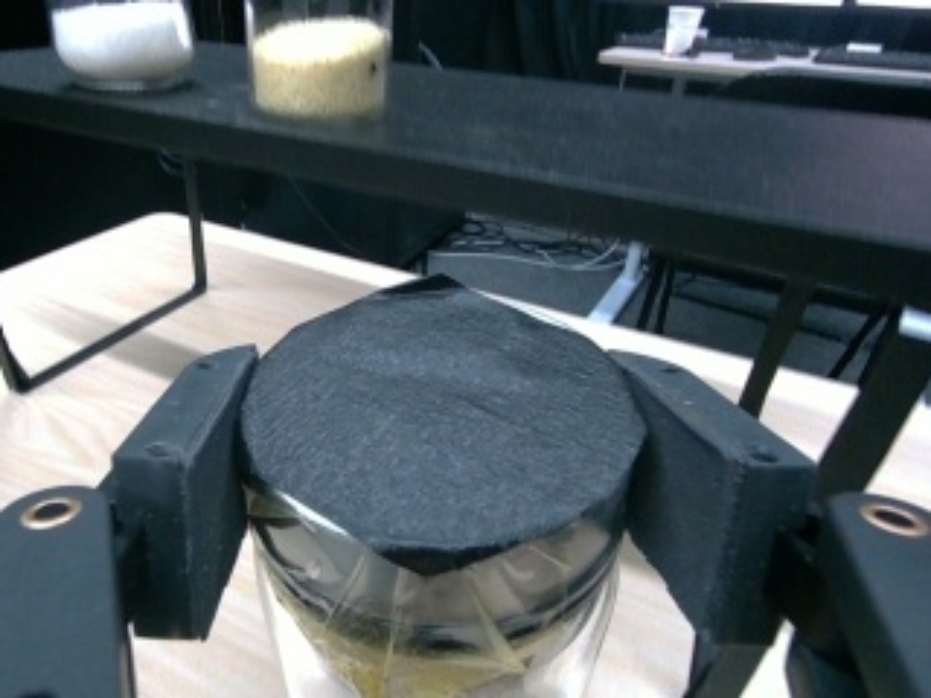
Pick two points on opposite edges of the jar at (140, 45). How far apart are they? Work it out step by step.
Real size ≈ 6.2 cm
Edges: (53, 45), (193, 45)
Apparent size = 193 - 53 = 140 px
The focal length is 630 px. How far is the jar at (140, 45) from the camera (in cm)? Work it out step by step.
Depth = focal length * real size / apparent size = 630 * 6.2 / 140 = 27.9 cm
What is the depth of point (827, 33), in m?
1.611
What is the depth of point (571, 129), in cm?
25.9
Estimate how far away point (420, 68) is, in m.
0.390
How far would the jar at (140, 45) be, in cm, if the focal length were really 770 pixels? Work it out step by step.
Depth = focal length * real size / apparent size = 770 * 6.2 / 140 = 34.1 cm
